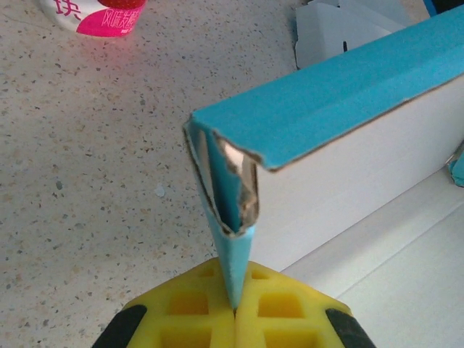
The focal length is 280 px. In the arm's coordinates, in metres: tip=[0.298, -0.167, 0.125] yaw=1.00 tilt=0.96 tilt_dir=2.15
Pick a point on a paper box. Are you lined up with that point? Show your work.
Paper box: pixel (337, 126)
Going straight down, the gripper lands at: (149, 279)
Offset right in the picture ≈ -0.006 m (measured in the arm's xy plane; from this camera angle, the point appears right of the landing spot)
Offset up in the picture ≈ 0.028 m
Picture right, in the arm's axes = (cos(yaw), sin(yaw)) = (cos(1.00), sin(1.00)) = (0.540, 0.841)
Picture up, in the arm's axes = (-sin(yaw), cos(yaw)) = (-0.841, 0.540)
Move = offset right * picture right + offset up * picture up = -0.006 * (0.540, 0.841) + 0.028 * (-0.841, 0.540) = (-0.027, 0.010) m
New position = tip + move = (0.298, -0.167) + (-0.027, 0.010) = (0.271, -0.157) m
Distance to move = sqrt((-0.027)^2 + 0.010^2) = 0.029 m
Lined up (within 0.02 m)? 0.029 >= 0.02, so no
